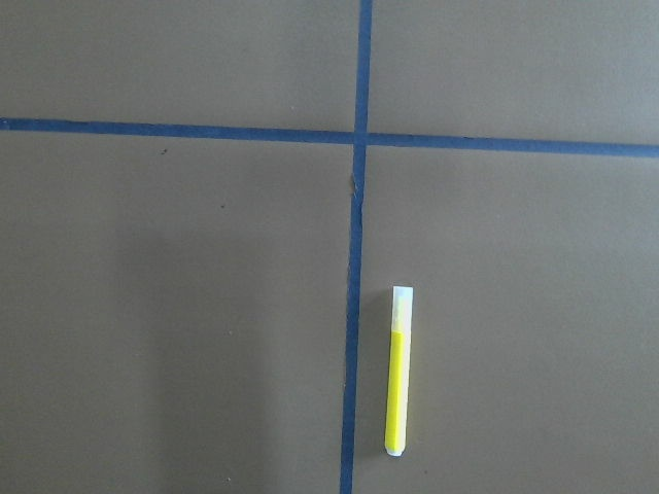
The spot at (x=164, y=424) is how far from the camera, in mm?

Its depth is about 386 mm.

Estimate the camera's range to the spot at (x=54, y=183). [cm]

Depth: 38.8 cm.

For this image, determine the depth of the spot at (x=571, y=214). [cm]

About 39.1 cm.

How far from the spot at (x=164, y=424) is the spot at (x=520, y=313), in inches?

My estimate is 12.0 in.

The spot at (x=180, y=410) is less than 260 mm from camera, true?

No

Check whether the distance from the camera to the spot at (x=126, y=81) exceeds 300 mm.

Yes

